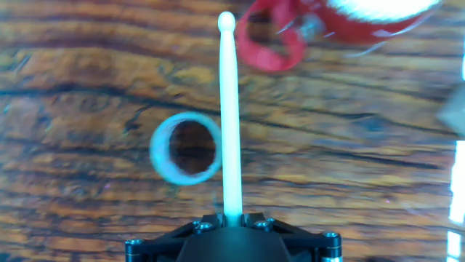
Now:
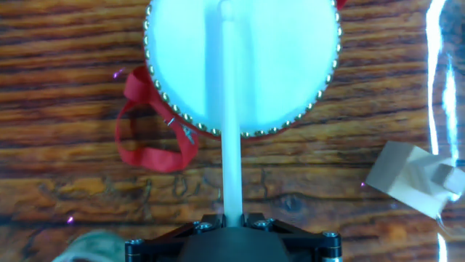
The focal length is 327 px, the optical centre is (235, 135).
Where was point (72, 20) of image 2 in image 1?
out of view
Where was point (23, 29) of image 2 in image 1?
out of view
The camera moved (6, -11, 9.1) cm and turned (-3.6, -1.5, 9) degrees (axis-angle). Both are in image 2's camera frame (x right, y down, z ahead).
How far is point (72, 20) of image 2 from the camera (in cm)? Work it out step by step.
Same point in image 1: out of view, so can't triangulate
Depth ≈ 36.6 cm
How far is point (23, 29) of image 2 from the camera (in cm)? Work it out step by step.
Same point in image 1: out of view, so can't triangulate
Depth ≈ 36.5 cm
